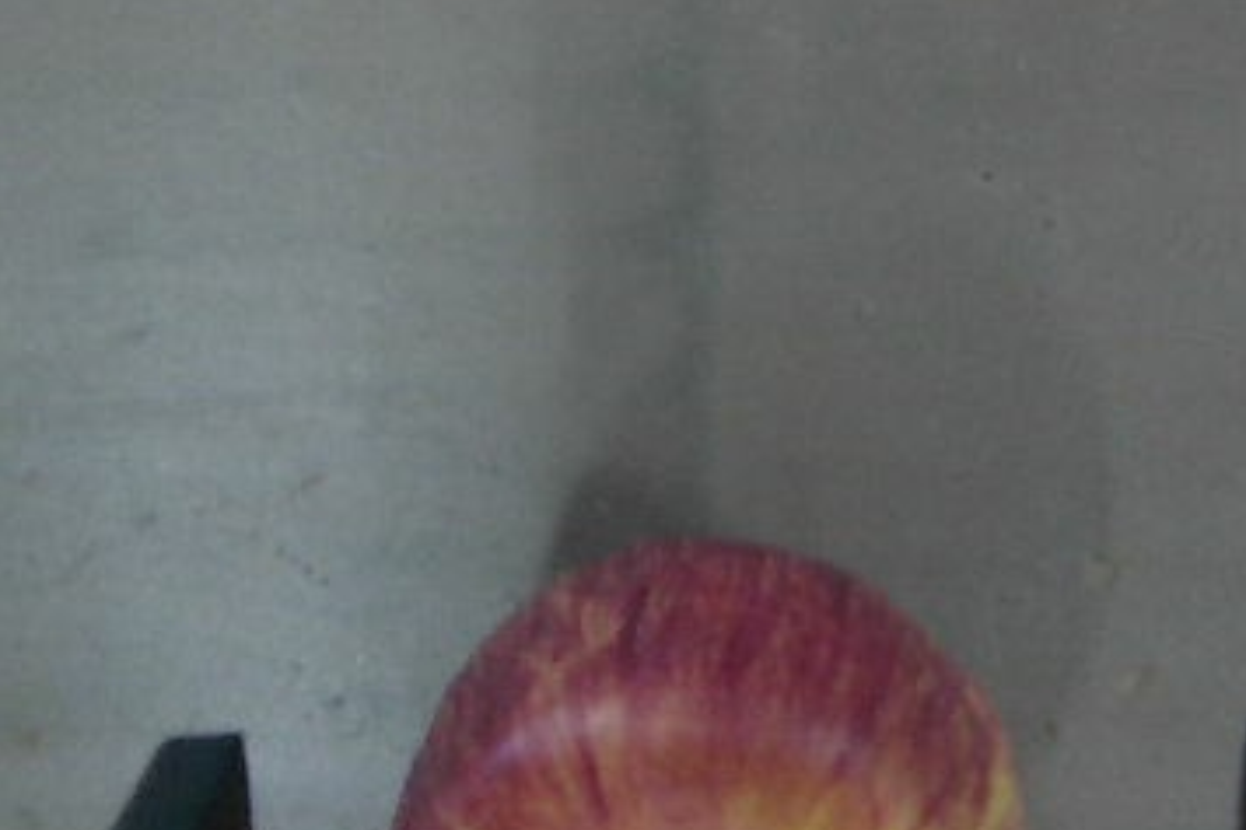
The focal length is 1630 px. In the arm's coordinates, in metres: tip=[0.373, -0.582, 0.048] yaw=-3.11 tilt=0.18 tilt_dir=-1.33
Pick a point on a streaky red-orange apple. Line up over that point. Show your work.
Streaky red-orange apple: pixel (715, 793)
Spot straight below the gripper: (737, 772)
Error right in the picture: about -0.003 m
Error up in the picture: about 0.002 m
Picture right, in the arm's axes = (cos(yaw), sin(yaw)) = (cos(-3.11), sin(-3.11)) = (-1.000, -0.032)
Picture up, in the arm's axes = (-sin(yaw), cos(yaw)) = (0.032, -1.000)
Move = error right * picture right + error up * picture up = -0.003 * (-1.000, -0.032) + 0.002 * (0.032, -1.000) = (0.003, -0.002) m
Target = tip + move = (0.373, -0.582) + (0.003, -0.002) = (0.376, -0.584) m
Length of the move = sqrt(0.003^2 + (-0.002)^2) = 0.004 m
Lined up before moving (within 0.02 m)? 0.004 < 0.02, so yes
